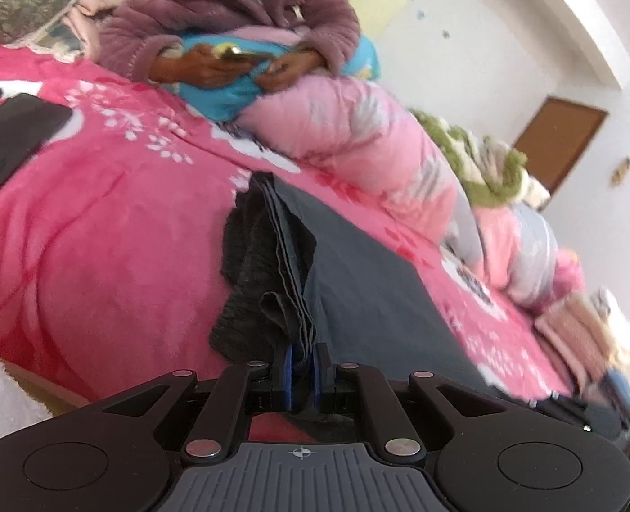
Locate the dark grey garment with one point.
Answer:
[347,263]

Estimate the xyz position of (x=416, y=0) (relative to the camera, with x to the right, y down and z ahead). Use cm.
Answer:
(80.1, -198.5, 198.4)

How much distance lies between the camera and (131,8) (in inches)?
17.13

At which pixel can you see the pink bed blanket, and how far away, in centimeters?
(99,244), 17.5 centimeters

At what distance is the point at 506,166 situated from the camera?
66.8cm

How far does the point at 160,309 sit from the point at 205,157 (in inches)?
9.59

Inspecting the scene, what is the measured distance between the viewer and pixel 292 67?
21.10 inches

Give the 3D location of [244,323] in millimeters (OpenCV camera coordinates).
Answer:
(-37, 35, 174)

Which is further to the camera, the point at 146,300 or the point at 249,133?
the point at 249,133

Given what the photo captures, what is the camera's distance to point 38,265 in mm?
150

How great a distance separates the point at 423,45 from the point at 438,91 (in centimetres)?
41.2

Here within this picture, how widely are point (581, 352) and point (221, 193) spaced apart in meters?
0.895

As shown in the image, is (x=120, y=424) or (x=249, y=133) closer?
(x=120, y=424)

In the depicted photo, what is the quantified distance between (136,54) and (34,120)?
0.349 meters

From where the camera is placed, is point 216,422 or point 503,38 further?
point 503,38

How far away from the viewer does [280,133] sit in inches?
21.93

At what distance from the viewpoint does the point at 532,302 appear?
903 millimetres

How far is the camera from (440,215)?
712 millimetres

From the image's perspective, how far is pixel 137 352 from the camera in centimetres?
16.1
